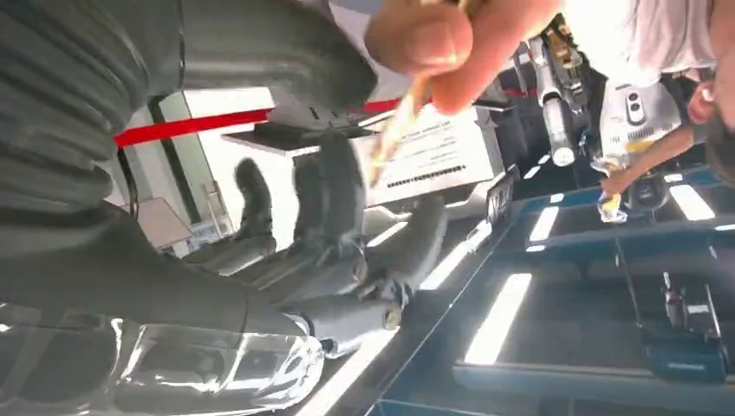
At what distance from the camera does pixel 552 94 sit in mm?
1603

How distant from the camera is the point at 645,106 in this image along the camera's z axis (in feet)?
4.737

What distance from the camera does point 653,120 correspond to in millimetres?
1436

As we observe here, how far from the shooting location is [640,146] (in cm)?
147.1
